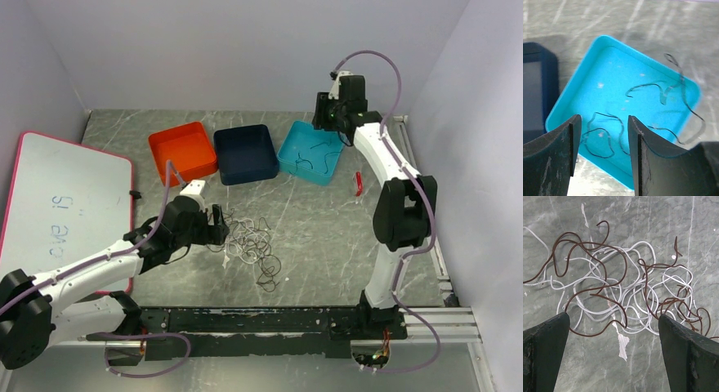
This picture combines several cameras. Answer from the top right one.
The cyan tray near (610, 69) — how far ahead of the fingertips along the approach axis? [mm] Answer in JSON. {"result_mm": 168}
